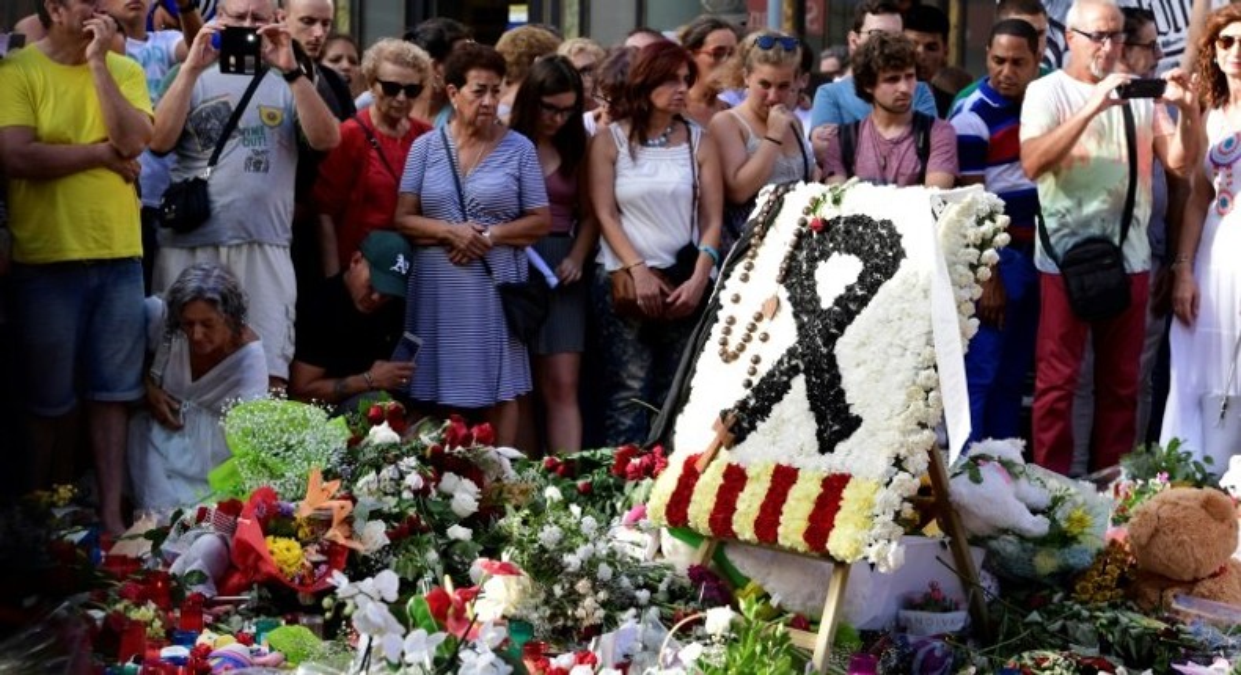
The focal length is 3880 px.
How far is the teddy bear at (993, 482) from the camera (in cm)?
1163.9
